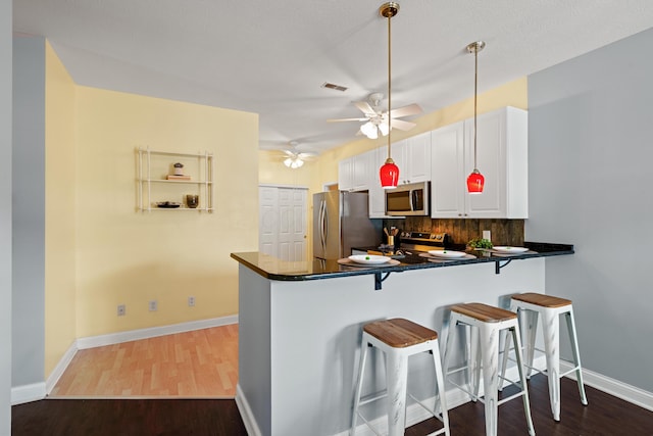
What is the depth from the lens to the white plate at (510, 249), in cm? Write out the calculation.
Edges: (492, 248), (528, 250)
True span across the view ≈ 26.7 cm
Span in the image = sqrt((528 - 492)^2 + (250 - 248)^2) = 36 px
Focal length ≈ 320 px
Distance = focal length * true span / span in the image = 320 * 26.7 / 36 = 237.3 cm
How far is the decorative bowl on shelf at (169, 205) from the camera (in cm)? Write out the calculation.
Edges: (156, 204), (180, 204)
True span across the view ≈ 26.4 cm
Span in the image = 180 - 156 = 24 px
Distance = focal length * true span / span in the image = 320 * 26.4 / 24 = 352.0 cm
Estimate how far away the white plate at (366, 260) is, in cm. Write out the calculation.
Edges: (347, 258), (389, 261)
True span across the view ≈ 24.4 cm
Span in the image = sqrt((389 - 347)^2 + (261 - 258)^2) = 42 px
Distance = focal length * true span / span in the image = 320 * 24.4 / 42 = 185.9 cm
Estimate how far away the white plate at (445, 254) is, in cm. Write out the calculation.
Edges: (428, 254), (467, 254)
True span across the view ≈ 26.4 cm
Span in the image = 467 - 428 = 39 px
Distance = focal length * true span / span in the image = 320 * 26.4 / 39 = 216.6 cm
